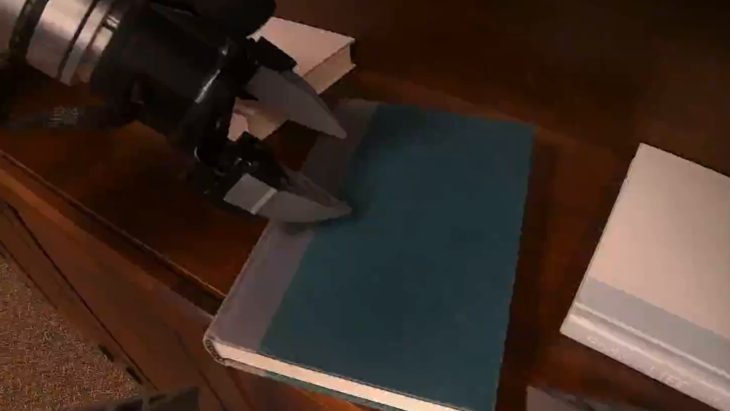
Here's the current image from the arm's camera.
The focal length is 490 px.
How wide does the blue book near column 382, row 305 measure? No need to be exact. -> 16 centimetres
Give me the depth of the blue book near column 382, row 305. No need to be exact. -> 27 centimetres
